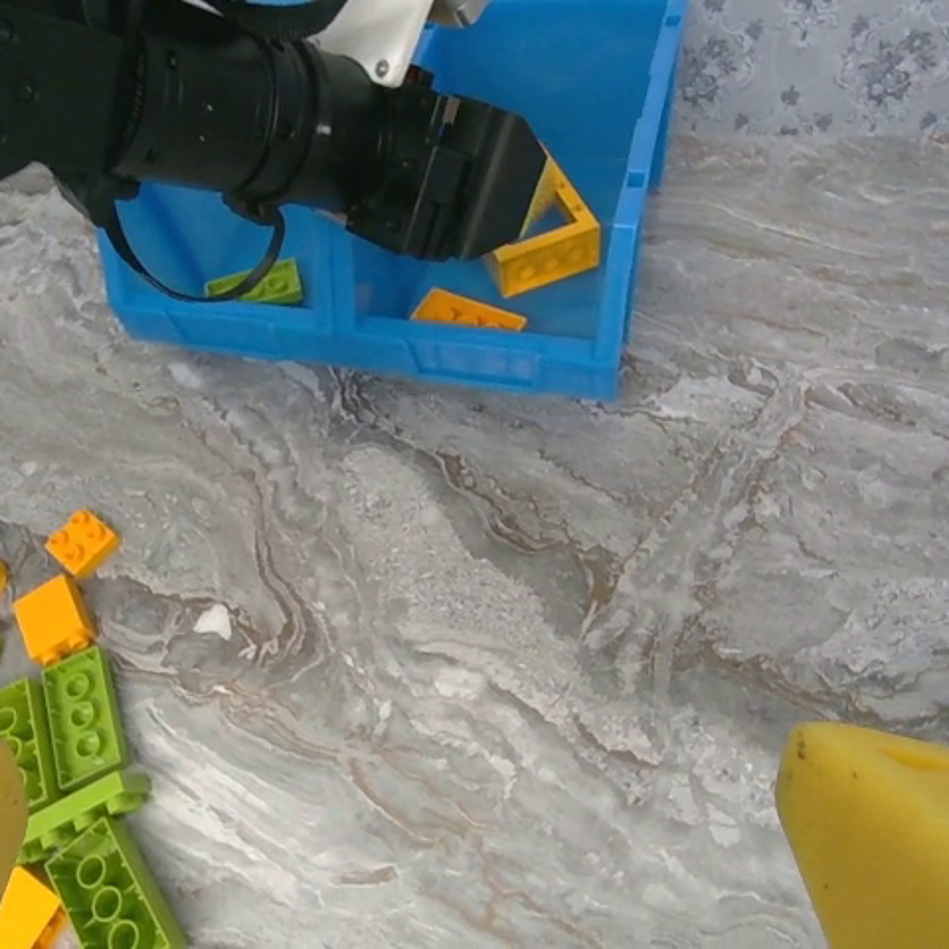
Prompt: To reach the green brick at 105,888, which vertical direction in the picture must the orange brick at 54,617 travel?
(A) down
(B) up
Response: A

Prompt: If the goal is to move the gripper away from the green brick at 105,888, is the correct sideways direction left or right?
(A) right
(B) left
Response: A

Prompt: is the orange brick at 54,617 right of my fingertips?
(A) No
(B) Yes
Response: A

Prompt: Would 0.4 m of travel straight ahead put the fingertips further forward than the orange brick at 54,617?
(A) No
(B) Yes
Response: B

